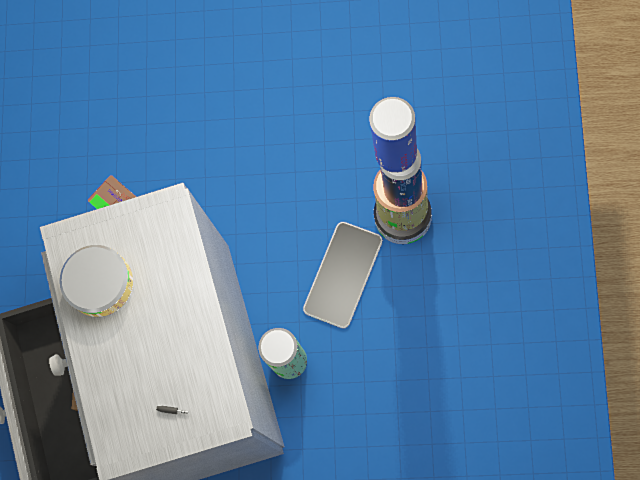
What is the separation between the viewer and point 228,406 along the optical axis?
1.417 meters

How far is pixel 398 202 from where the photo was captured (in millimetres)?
1594

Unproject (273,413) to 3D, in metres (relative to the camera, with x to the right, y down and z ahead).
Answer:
(-0.066, 0.248, 1.688)

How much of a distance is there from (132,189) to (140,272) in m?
0.374

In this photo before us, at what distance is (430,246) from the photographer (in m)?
1.750

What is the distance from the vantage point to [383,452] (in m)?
1.683

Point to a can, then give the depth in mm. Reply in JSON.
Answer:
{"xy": [96, 280], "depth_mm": 1435}

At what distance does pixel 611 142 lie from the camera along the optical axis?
2.697 meters

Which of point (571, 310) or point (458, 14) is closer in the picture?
point (571, 310)

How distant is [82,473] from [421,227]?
604mm

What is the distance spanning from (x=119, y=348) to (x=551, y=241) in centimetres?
66.5

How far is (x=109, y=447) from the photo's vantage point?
4.654ft

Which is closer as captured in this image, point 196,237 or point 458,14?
point 196,237

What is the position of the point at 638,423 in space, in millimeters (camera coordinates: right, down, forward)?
(684, 394, 2538)

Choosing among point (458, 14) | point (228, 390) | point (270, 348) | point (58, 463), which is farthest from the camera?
point (458, 14)

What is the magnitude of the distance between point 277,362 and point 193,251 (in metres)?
0.220

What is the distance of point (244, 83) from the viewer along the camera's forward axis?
184.3 centimetres

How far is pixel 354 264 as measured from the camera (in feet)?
5.729
